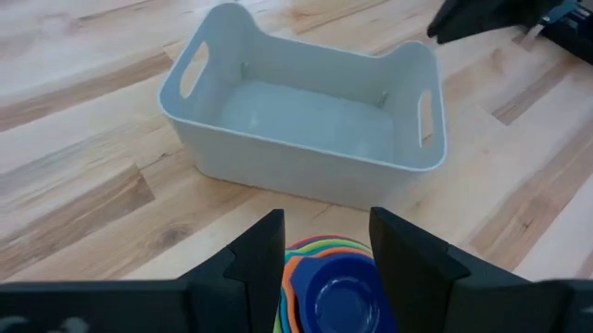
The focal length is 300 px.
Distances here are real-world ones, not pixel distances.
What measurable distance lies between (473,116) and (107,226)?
0.38 m

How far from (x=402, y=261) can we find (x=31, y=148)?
0.31 m

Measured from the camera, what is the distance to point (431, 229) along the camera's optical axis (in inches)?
10.17

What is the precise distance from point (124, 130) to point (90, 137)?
0.094ft

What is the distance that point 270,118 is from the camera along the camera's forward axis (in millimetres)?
300

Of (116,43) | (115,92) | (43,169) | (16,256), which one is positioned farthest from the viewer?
(116,43)

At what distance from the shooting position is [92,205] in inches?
9.26

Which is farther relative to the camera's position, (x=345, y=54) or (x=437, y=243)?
(x=345, y=54)

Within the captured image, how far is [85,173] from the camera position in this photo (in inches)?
9.79

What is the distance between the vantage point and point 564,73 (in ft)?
1.33

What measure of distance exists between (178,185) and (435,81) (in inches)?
8.99

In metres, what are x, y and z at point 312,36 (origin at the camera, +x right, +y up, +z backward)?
(0.017, 0.171, -0.383)

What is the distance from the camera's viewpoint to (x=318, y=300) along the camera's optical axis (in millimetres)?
157

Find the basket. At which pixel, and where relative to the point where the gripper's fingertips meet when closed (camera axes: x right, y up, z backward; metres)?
(306, 120), offset (-0.003, 0.069, -0.194)

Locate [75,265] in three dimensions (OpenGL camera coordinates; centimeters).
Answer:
(-15.9, -6.8, -21.1)

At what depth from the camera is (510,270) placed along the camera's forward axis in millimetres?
248

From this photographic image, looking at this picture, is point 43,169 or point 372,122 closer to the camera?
point 43,169

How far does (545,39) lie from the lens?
444 mm
